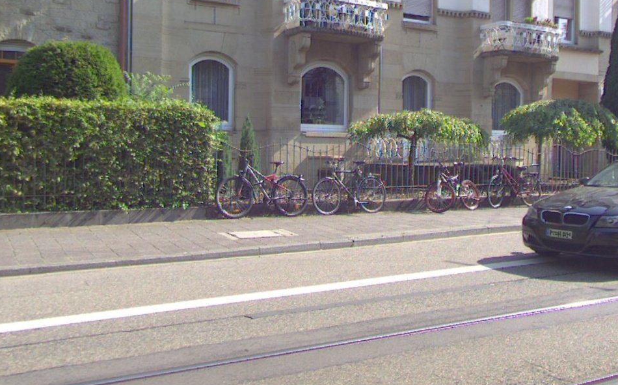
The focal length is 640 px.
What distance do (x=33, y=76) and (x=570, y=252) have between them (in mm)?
8958

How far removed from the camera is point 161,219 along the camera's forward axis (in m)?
10.5

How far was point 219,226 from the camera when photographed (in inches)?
409

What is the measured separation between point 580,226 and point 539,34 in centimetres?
1567

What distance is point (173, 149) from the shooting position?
11077mm

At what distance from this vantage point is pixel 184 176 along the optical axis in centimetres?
1132

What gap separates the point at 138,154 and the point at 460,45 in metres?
14.5

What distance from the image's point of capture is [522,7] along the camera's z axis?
23.4 metres

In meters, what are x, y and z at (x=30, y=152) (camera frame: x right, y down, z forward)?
(-4.39, -0.60, 9.96)

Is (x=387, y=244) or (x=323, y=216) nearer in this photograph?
(x=387, y=244)

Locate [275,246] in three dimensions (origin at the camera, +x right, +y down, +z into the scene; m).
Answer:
(-0.48, 0.72, 9.07)

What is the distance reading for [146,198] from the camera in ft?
36.3

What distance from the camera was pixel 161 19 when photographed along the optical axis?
16750 millimetres

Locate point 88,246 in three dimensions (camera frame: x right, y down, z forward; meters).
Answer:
(-2.94, 0.69, 8.54)

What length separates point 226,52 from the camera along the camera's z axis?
702 inches

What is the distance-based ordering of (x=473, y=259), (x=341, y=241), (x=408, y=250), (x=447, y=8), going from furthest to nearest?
(x=447, y=8) > (x=341, y=241) > (x=408, y=250) > (x=473, y=259)

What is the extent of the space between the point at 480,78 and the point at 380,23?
4.29 metres

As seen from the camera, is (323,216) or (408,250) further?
(323,216)

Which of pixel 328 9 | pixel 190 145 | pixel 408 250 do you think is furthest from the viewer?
pixel 328 9

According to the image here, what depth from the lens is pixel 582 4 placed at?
25426 millimetres

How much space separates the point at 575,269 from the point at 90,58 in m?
8.46

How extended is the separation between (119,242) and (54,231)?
126 cm
